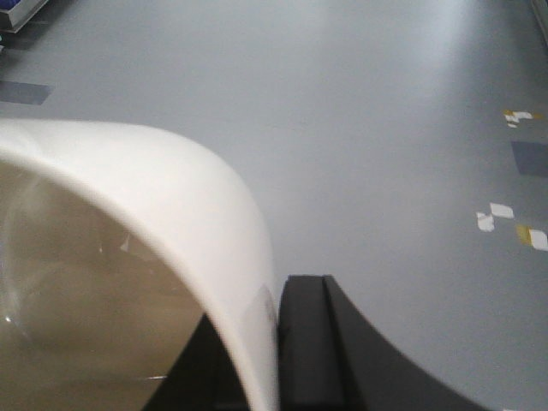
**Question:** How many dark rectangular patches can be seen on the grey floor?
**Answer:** There are two dark rectangular patches on the floor.

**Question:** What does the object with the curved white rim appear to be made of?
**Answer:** Smooth plastic, apparently

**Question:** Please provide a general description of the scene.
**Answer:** A large, rounded white object with a brownish-grey interior occupies the lower left, beside dark gripper parts at the bottom edge. Beyond them lies a smooth grey floor with dark rectangular patches and small white and yellowish marks. Part of another object is visible in the upper left corner.

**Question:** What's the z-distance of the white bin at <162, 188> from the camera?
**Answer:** It's 97 millimeters away.

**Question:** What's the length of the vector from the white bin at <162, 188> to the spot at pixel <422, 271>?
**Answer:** Roughly 1186 millimeters.

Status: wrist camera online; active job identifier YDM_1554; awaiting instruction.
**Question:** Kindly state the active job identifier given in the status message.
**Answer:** YDM_1554

